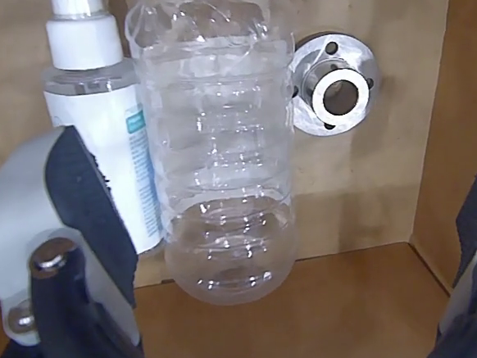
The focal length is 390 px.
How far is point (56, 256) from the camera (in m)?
0.080
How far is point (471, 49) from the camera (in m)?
0.199
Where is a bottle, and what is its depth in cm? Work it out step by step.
Pixel: (88, 86)
Edges: (48, 107), (137, 90)
Size in the image = √((137 − 48)² + (107 − 90)²) = 91 px
Actual size ≈ 3.6 cm
Depth = focal length × actual size / size in the image = 390 × 3.6 / 91 = 15.4 cm
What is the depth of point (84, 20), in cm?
14.8
